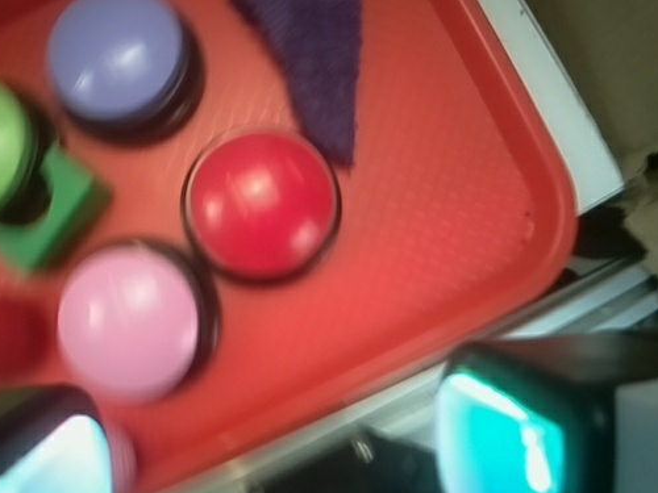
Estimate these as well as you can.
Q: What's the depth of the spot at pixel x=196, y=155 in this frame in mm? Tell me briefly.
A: Roughly 250mm.
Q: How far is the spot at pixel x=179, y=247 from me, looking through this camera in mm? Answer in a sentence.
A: It's about 239mm away.
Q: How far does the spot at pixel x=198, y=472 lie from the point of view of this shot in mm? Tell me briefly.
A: About 234mm from the camera.
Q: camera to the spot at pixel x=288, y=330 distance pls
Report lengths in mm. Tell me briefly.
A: Roughly 253mm.
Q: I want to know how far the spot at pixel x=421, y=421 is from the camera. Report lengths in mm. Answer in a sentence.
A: It's about 251mm away.
